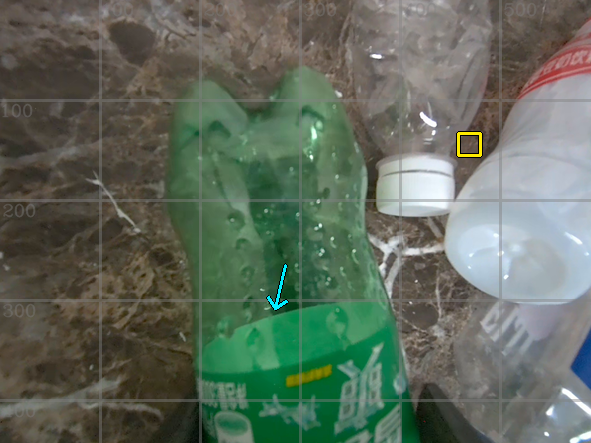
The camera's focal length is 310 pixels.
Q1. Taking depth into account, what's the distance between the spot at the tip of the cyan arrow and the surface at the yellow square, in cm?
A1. The distance separating the spot at the tip of the cyan arrow and the surface at the yellow square is roughly 15.2 centimeters.

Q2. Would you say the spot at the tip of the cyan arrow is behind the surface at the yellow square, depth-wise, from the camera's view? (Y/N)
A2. N

